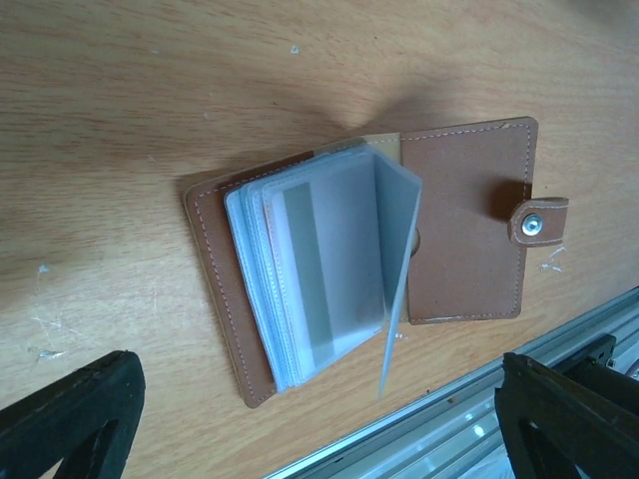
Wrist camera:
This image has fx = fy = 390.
Prompt: Along the optical axis, what's the offset from the spot at pixel (33, 435) to the spot at pixel (571, 54), in centimeters? Leave out the unit.
Response: 20.8

Prompt: Along the optical axis, what's the offset from the spot at pixel (262, 321) to the spot at pixel (600, 274), in centimeters? Leave out the unit.
Response: 26.3

Prompt: Along the optical axis, what's the offset from the spot at pixel (480, 17) to the spot at pixel (580, 158), in centimeters? Leave out the unit.
Response: 11.3

Prompt: Guess how far the spot at pixel (273, 75) is from the lens. In centimeters, please. Leave out the unit.
Response: 14.6

Prompt: Length of the straight line joining the spot at pixel (571, 54) and the spot at pixel (262, 321), in centimeters? Leave out the unit.
Response: 27.9

Prompt: What's the 3D distance the spot at pixel (580, 158) to the spot at pixel (273, 75), in centimeters? Leave out the unit.
Response: 29.0

